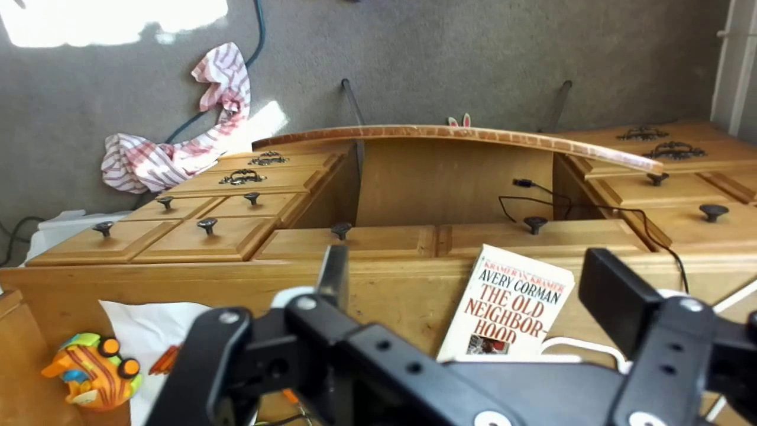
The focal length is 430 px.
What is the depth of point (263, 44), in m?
1.190
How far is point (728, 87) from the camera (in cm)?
98.7
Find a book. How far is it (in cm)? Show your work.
Position in the image: (518, 287)
Endpoints: (461, 298), (547, 333)
Apparent span = sqrt((547 - 461)^2 + (333 - 298)^2) = 93 px
Physical span: about 10.7 cm
Depth = focal length * physical span / apparent span = 430 * 10.7 / 93 = 49.5 cm
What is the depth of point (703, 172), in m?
0.739
